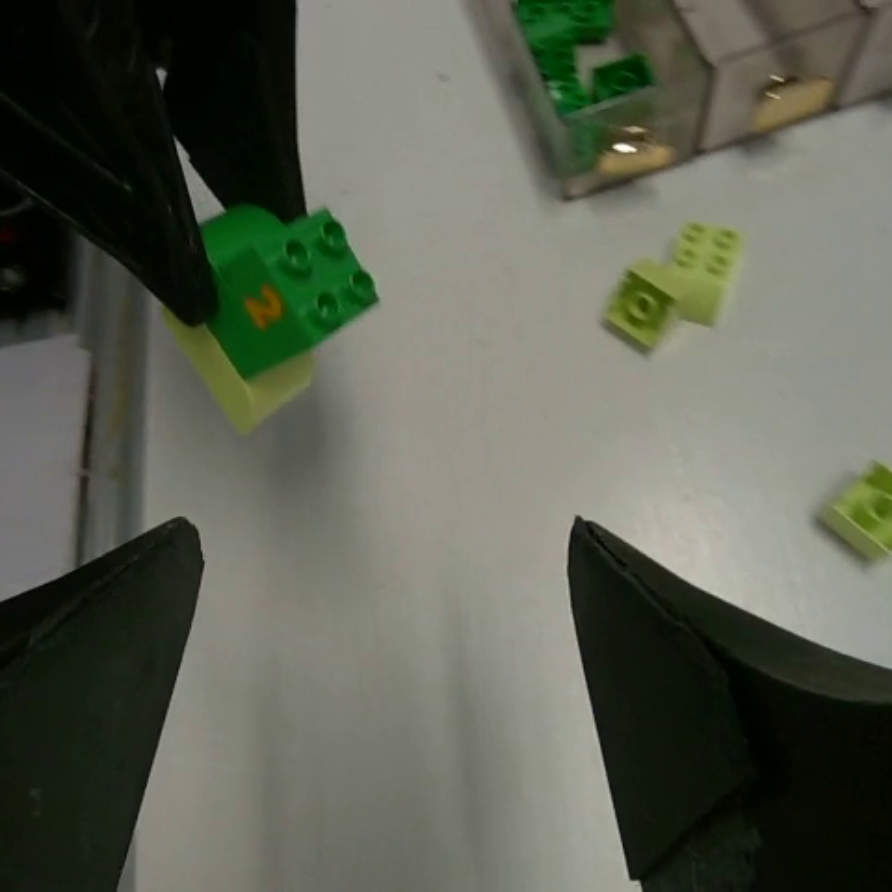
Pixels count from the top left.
Which side of the small dark green lego at pixel (x=627, y=75) would I tap, left or right as seen in the image, to move it closer to the lime brick at pixel (x=879, y=511)? Format: JSON Answer: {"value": "left"}
Cutting the print down the middle and keeping only the right piece, would you still have most of the small dark green lego at pixel (x=627, y=75)? Format: JSON Answer: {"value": "yes"}
Do you agree or disagree: the gripper isn't to the left of the lime brick at pixel (x=879, y=511) in the wrist camera image. Format: JSON Answer: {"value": "disagree"}
